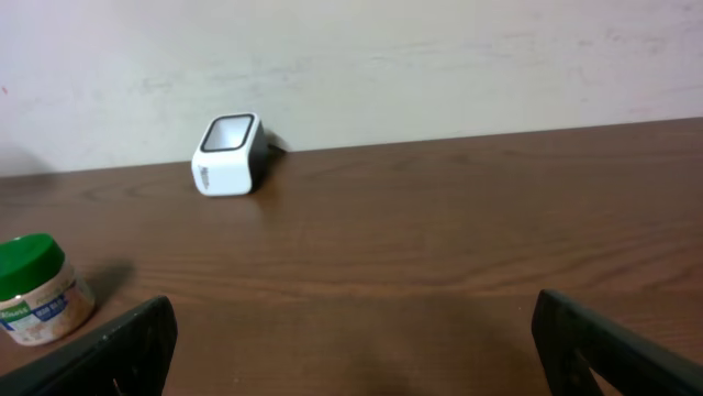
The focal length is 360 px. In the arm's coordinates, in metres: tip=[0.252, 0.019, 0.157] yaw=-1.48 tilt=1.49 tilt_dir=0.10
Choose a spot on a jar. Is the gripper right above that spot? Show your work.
Jar: at (47, 300)
Spot straight below the gripper: below the picture
Gap right in the picture ≈ -0.279 m
Gap up in the picture ≈ 0.156 m
Picture right, in the arm's axes = (cos(yaw), sin(yaw)) = (cos(-1.48), sin(-1.48)) = (0.091, -0.996)
Picture up, in the arm's axes = (-sin(yaw), cos(yaw)) = (0.996, 0.091)
Move = gap right * picture right + gap up * picture up = -0.279 * (0.091, -0.996) + 0.156 * (0.996, 0.091) = (0.130, 0.292) m
Target = tip + move = (0.252, 0.019) + (0.130, 0.292) = (0.382, 0.311) m
Length of the move = sqrt(0.130^2 + 0.292^2) = 0.320 m
Lined up (within 0.02 m)? 0.320 >= 0.02, so no
